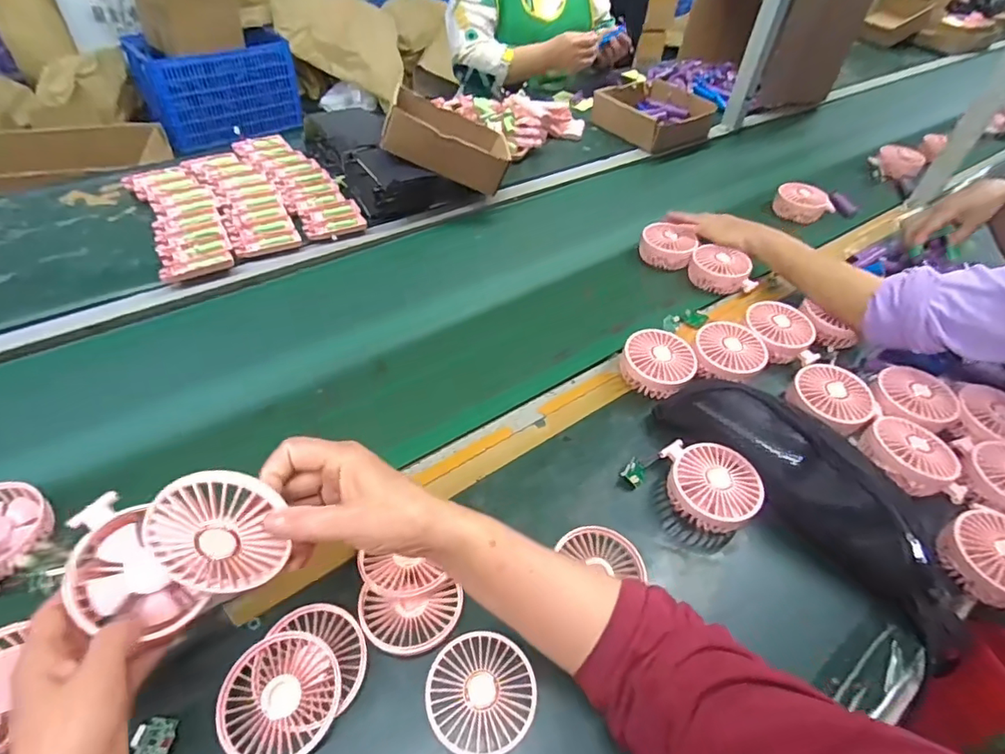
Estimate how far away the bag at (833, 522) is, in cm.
53.0
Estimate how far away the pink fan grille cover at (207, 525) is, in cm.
33.6
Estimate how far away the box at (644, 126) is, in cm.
121.5
